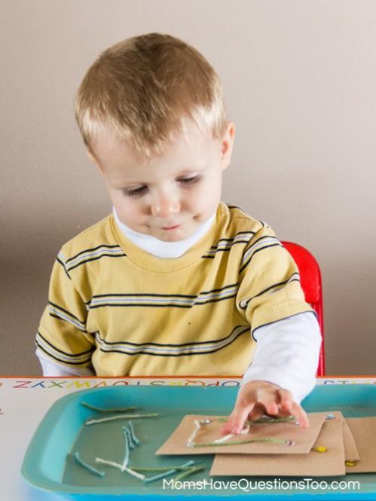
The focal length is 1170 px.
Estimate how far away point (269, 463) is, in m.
0.88
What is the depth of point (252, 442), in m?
0.93
